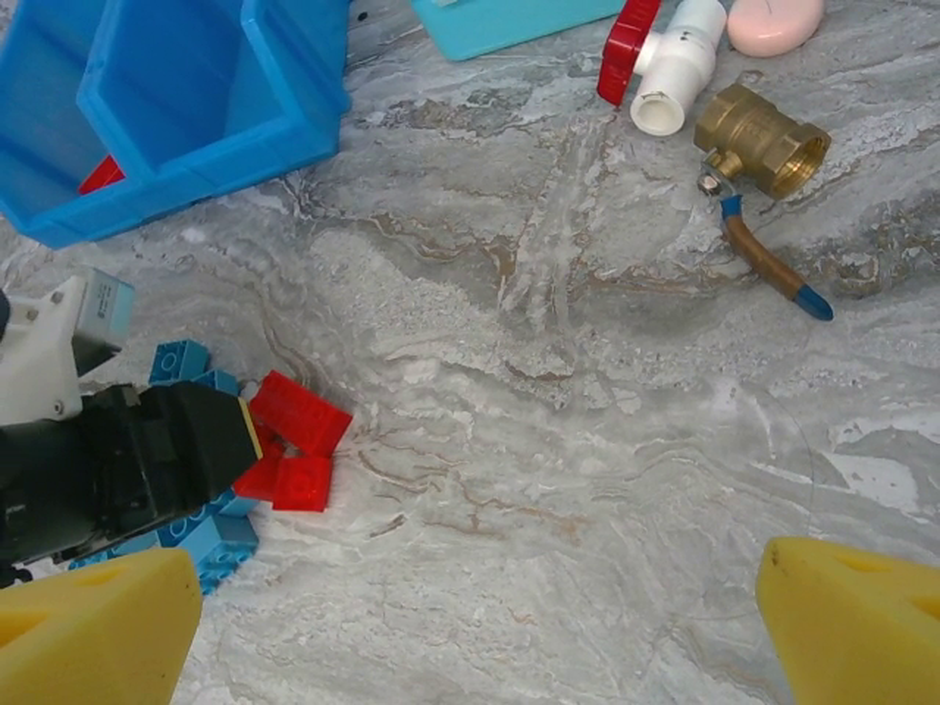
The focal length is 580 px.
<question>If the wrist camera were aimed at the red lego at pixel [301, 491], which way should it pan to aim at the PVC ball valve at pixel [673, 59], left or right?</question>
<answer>right</answer>
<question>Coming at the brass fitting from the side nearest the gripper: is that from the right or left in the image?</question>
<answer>left</answer>
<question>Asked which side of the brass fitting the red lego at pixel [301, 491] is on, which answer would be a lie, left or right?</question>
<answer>right</answer>
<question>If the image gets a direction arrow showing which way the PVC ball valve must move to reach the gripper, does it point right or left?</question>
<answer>left</answer>
